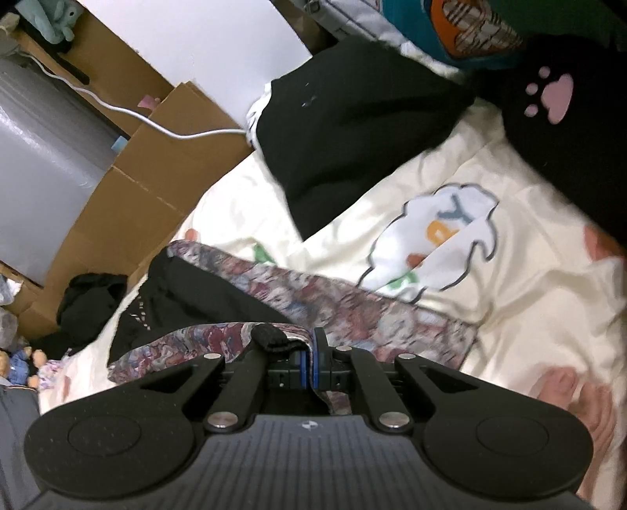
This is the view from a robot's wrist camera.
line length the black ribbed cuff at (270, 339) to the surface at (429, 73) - 356 millimeters
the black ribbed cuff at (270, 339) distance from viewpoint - 99 millimeters
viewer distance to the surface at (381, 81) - 288 millimeters
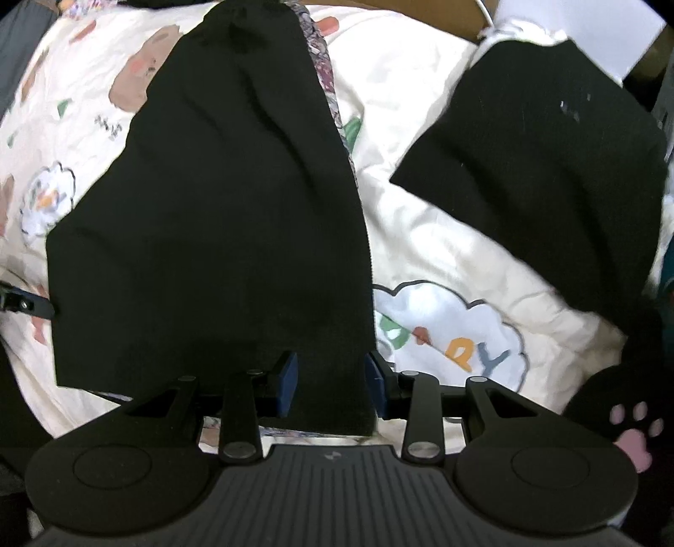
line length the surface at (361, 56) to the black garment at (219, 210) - 248 millimeters
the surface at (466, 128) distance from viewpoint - 233 millimeters
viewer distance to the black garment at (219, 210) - 259 millimeters
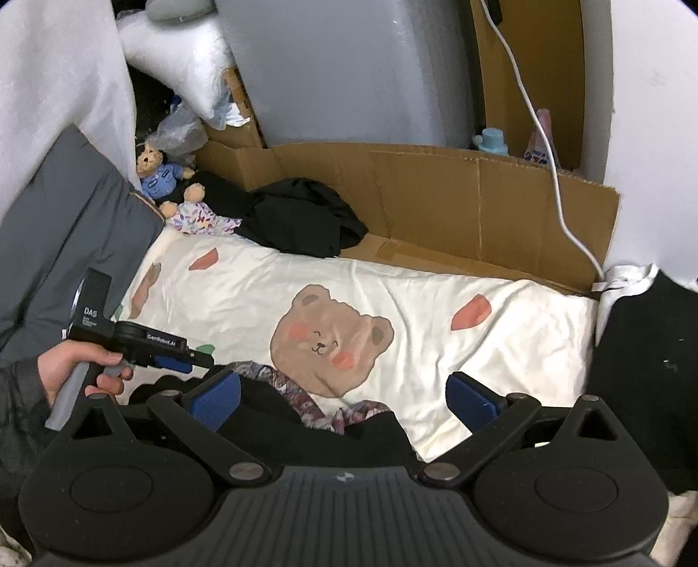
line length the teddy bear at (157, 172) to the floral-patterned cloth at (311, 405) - 820 millimeters
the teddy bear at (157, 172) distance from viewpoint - 824 millimeters
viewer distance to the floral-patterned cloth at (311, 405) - 420 millimeters
